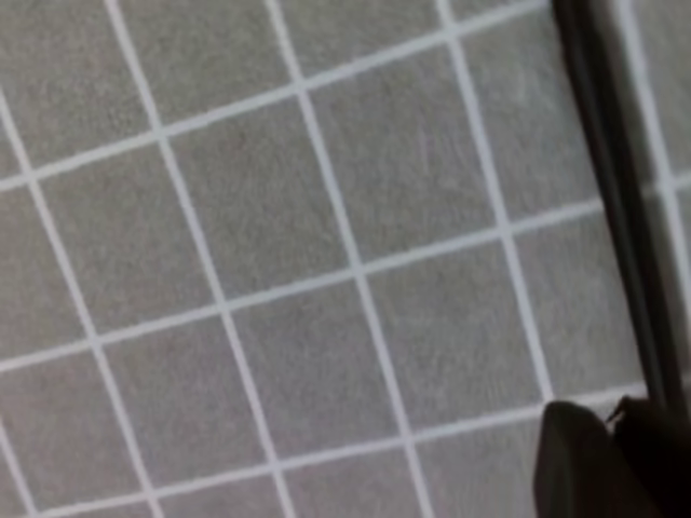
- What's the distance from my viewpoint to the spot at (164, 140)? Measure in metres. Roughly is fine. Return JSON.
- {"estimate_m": 0.18}
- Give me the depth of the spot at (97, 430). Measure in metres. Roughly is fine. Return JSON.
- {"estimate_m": 0.20}
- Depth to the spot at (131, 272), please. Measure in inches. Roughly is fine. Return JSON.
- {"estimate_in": 7}
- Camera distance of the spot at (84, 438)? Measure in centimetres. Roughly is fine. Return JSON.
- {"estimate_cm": 20}
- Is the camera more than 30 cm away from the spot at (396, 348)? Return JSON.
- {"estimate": false}
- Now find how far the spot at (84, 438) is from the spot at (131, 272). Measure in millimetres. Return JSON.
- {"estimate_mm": 54}
